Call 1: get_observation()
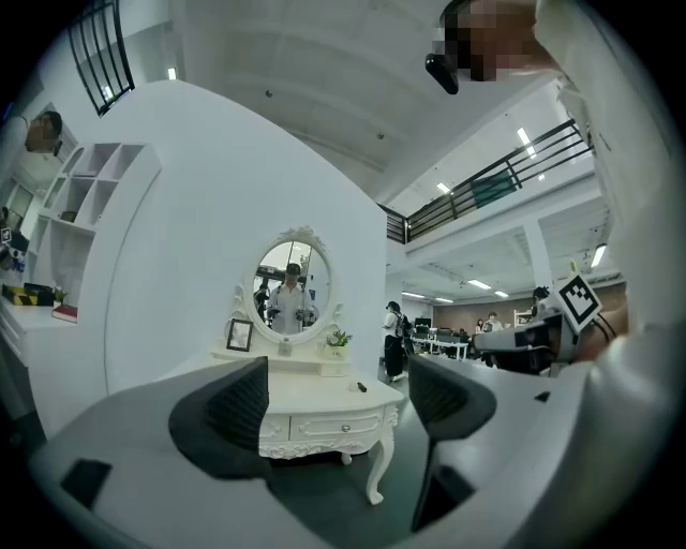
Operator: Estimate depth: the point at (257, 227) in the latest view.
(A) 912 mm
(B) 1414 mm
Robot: A
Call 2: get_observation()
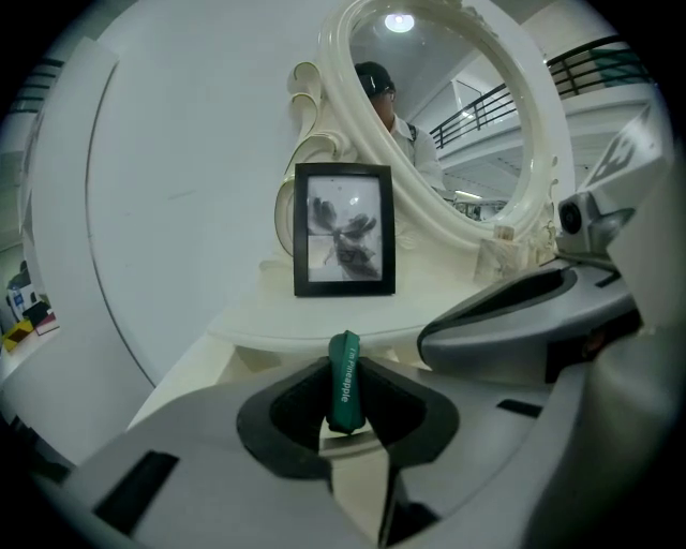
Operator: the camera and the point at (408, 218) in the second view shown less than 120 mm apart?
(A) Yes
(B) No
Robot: B
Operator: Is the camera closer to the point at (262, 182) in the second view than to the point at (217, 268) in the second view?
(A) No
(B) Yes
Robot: B
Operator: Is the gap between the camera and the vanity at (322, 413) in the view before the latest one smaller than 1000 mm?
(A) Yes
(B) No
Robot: A
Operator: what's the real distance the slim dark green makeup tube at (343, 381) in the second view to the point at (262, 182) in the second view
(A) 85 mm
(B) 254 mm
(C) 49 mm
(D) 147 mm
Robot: B
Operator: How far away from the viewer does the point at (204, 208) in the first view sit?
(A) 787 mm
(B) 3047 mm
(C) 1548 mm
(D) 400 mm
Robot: A
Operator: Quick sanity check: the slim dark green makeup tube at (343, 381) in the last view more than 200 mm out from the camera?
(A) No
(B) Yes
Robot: A
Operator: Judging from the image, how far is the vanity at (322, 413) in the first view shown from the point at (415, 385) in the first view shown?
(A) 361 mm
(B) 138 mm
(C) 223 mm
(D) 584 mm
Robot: D
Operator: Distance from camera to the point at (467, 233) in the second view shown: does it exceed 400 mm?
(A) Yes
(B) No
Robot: B
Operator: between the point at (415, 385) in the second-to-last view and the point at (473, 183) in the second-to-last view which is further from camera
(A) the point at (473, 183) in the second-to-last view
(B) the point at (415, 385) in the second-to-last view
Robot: A
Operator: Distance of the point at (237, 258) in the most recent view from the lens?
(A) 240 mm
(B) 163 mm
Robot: A
